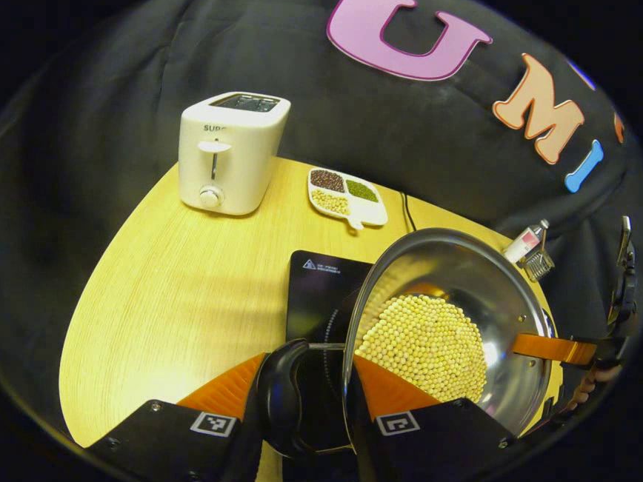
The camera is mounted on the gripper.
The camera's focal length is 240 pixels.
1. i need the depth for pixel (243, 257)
28.1 cm or so.
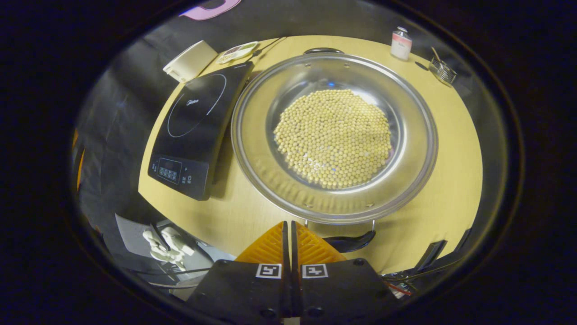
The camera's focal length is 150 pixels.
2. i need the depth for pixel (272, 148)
21.5 cm or so.
